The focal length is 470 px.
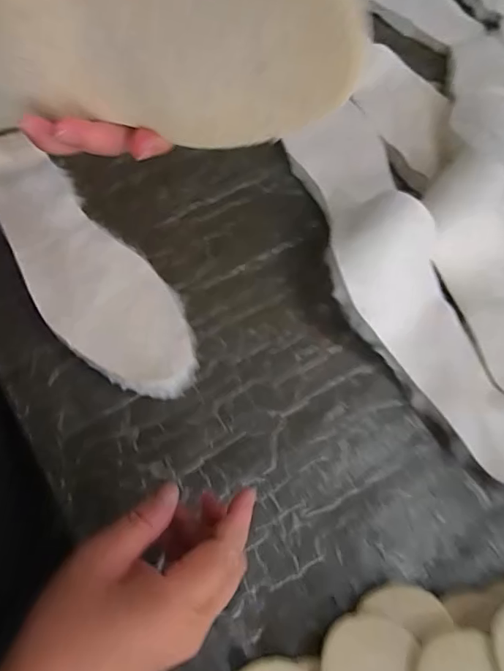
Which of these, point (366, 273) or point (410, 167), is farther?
point (410, 167)

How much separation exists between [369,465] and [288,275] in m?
0.172

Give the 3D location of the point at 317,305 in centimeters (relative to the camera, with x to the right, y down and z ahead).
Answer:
(5.7, -2.8, 41.8)

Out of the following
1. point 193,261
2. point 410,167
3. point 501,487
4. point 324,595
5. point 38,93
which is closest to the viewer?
point 38,93

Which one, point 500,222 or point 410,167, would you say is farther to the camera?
point 410,167

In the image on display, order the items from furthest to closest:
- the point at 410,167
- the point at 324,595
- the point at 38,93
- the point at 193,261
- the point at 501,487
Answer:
the point at 410,167 → the point at 193,261 → the point at 501,487 → the point at 324,595 → the point at 38,93

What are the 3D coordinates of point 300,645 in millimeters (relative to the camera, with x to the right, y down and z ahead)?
(30, 198, 315)

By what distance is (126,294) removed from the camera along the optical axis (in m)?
0.378

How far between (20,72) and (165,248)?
0.699 feet

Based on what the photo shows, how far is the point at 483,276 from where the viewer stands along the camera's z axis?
412mm

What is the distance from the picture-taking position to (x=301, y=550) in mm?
343

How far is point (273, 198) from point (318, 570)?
1.061ft

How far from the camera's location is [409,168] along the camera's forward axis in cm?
47.0

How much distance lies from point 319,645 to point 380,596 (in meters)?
0.050

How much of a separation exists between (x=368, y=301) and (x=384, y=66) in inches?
12.02

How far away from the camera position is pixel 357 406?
38.8 cm

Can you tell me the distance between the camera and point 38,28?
7.70 inches

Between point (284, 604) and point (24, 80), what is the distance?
1.158 feet

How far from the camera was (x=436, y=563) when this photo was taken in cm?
34.4

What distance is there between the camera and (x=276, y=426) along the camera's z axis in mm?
375

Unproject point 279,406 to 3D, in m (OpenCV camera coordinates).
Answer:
(0.021, 0.055, 0.380)

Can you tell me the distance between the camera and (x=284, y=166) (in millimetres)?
472

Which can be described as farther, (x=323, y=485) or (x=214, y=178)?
(x=214, y=178)
